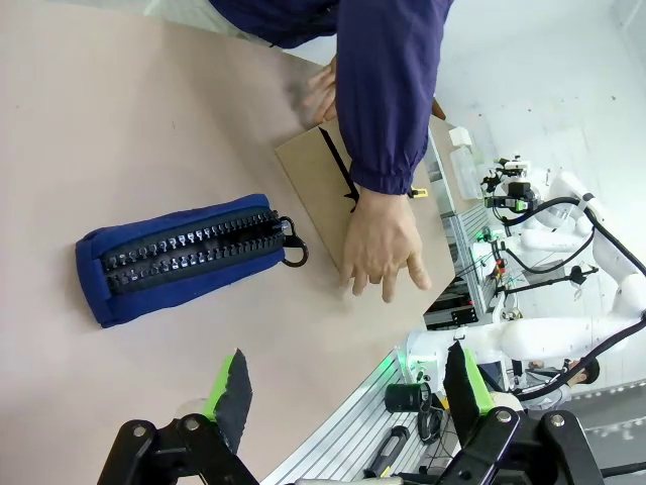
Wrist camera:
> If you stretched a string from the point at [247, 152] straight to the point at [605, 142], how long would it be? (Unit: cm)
324.8cm
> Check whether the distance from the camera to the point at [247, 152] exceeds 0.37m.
yes
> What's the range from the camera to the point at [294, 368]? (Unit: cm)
46.9cm
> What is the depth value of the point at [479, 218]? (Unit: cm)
226.8cm
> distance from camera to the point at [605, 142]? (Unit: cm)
238.5cm
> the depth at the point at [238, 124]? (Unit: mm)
482mm
